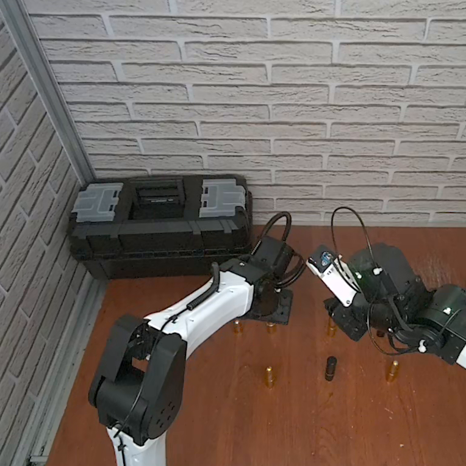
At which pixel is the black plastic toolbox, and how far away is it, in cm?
(164, 224), 98.3 cm
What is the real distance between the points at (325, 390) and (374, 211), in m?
0.544
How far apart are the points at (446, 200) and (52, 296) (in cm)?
101.6
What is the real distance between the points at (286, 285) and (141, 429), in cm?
38.8
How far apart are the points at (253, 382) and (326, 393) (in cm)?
15.6
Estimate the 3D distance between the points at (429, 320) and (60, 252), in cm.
88.3
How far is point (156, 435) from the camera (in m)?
0.512
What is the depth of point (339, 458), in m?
0.844
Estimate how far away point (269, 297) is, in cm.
73.4
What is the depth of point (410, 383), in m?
0.939
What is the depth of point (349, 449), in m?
0.853
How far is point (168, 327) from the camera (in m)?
0.535
